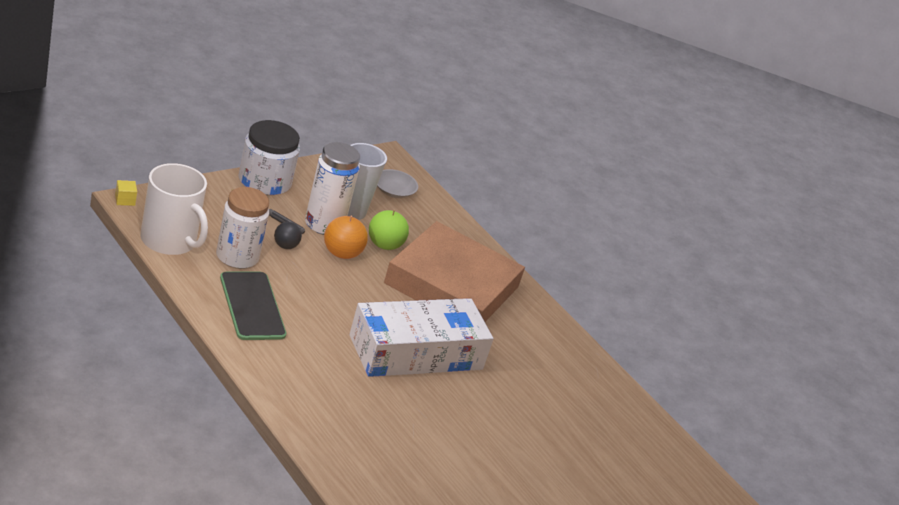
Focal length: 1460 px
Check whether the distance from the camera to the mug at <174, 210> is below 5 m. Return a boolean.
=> True
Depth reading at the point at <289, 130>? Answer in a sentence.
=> The distance from the camera to the point at <289, 130> comes out to 2.35 m.
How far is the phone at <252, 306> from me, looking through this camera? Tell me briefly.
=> The phone at <252, 306> sits 2.11 m from the camera.
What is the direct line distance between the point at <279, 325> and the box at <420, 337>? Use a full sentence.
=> The segment joining the point at <279, 325> and the box at <420, 337> has a length of 0.20 m.
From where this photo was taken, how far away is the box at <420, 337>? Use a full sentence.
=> In this image, the depth of the box at <420, 337> is roughly 2.07 m.
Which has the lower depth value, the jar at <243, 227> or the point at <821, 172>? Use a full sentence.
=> Of the point at <821, 172> and the jar at <243, 227>, the one nearer the lens is the jar at <243, 227>.
